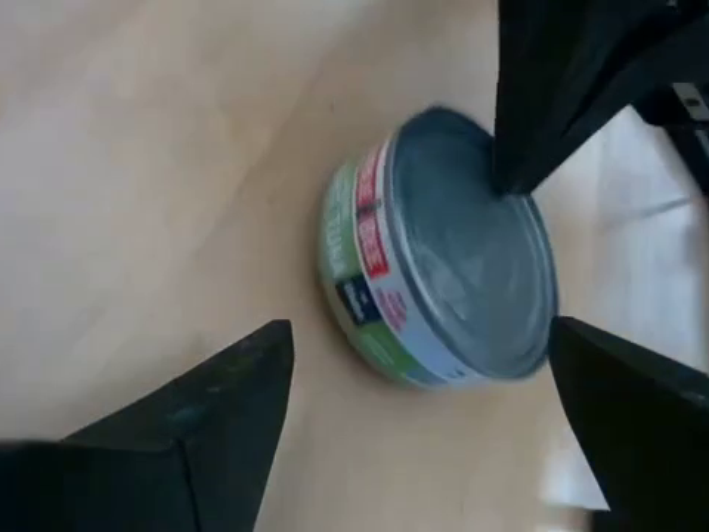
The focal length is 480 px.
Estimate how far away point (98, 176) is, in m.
0.109
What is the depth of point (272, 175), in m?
0.143
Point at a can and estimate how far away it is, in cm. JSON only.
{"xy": [437, 263], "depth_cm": 13.2}
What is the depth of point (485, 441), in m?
0.179
